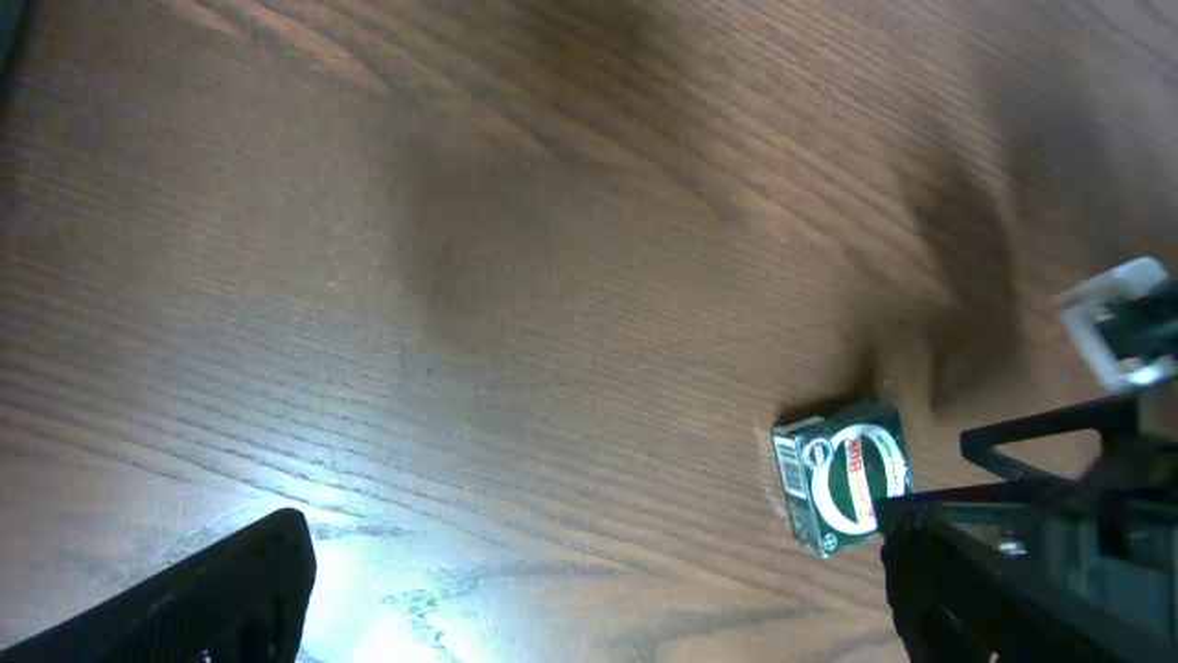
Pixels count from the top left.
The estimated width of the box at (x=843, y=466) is 0.064 m.
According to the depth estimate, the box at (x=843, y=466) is 0.297 m from the camera.
